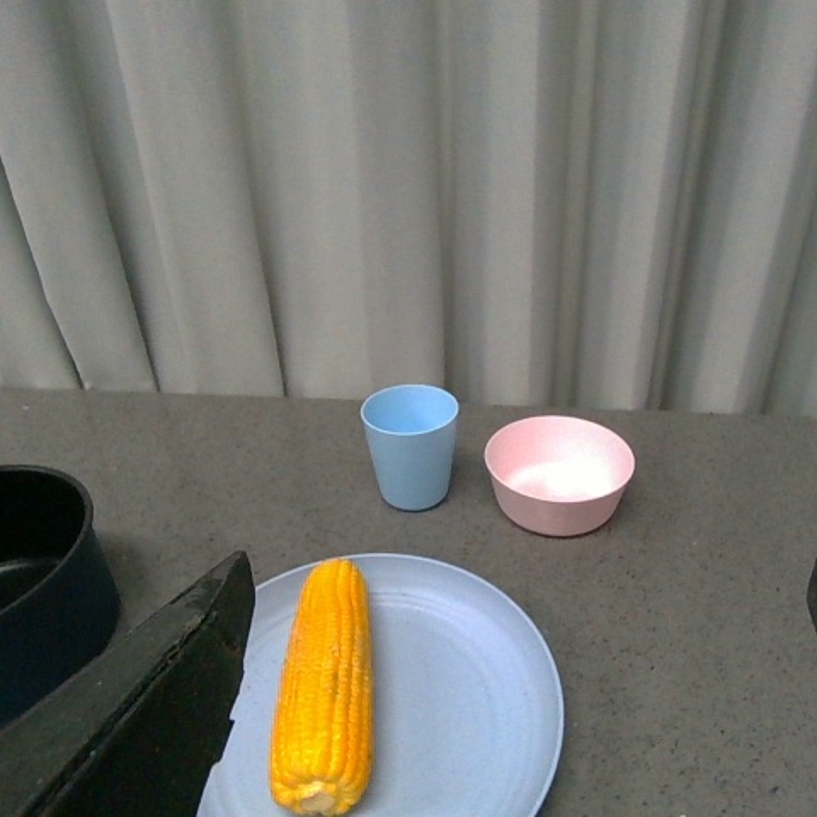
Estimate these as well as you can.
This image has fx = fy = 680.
<question>How far is the plate at (467, 679) from the end effector fingertips (mm)? No need to be exact. Reply in plain English.</question>
<answer>About 339 mm.</answer>
<question>Looking at the image, how far left or right of the fingertips is the corn at (322, 741) (mm)? No need to be exact. Reply in plain English.</question>
<answer>Roughly 77 mm to the left.</answer>
<question>camera view, up or down, to get the fingers pointed at the corn at (322, 741)
Reply in plain English.</question>
<answer>Down, in the image.</answer>
<question>how far forward along the gripper's axis is the corn at (322, 741) relative to the finger tips
(Unit: mm) No need to be exact. Reply in plain English.</question>
<answer>The corn at (322, 741) is 130 mm ahead.</answer>
